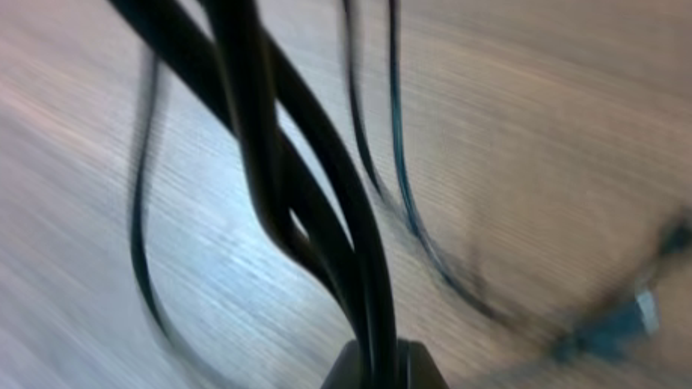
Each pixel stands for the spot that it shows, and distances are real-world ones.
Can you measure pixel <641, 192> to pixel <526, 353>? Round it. 0.08 metres
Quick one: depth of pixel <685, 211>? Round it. 0.18 metres
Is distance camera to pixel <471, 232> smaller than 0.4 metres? yes
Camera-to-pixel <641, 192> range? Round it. 0.18 metres
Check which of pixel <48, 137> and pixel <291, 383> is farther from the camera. pixel <48, 137>
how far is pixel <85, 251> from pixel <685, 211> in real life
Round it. 0.26 metres
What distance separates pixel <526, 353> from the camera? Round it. 0.17 metres
